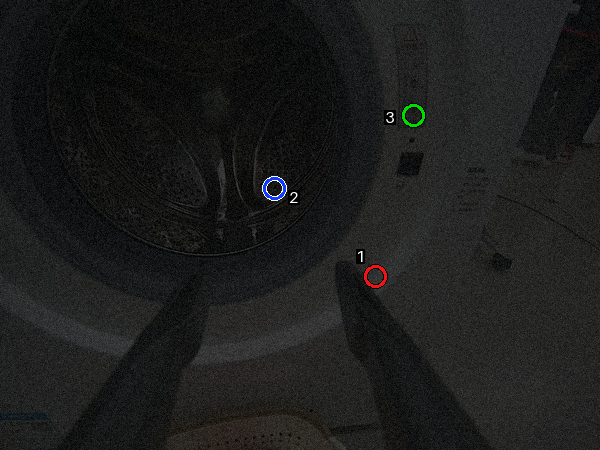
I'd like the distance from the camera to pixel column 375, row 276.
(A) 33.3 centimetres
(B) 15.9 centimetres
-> A
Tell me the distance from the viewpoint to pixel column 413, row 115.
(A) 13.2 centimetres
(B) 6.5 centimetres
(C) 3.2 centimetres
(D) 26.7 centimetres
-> D
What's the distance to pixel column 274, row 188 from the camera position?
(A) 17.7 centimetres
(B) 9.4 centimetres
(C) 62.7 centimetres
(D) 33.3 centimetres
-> C
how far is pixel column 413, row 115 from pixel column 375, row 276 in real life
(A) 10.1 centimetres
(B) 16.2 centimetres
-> B
